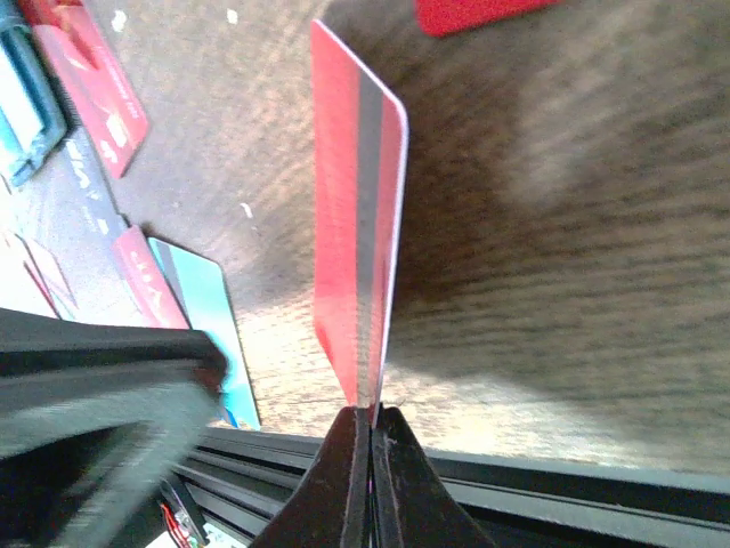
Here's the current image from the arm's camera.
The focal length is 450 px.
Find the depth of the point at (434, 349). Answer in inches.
about 4.1 inches

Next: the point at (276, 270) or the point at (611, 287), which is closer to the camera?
the point at (611, 287)

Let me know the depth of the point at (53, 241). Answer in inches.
about 12.7 inches

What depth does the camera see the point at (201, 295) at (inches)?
about 7.1 inches

